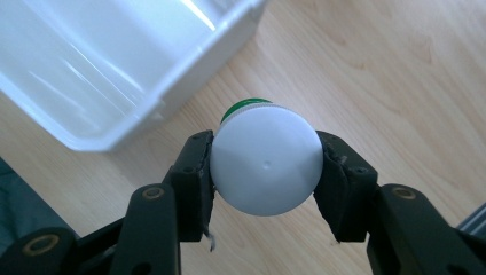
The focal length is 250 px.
Operator: Looking at the white cap @ (267, 152), how wide is it? Tell me briefly.
Robot: The breadth of the white cap @ (267, 152) is about 3.9 cm.
Operator: what depth is the white cap @ (267, 152) at
Tell me briefly.
Robot: From the viewpoint of this photo, the white cap @ (267, 152) is 8.6 cm away.
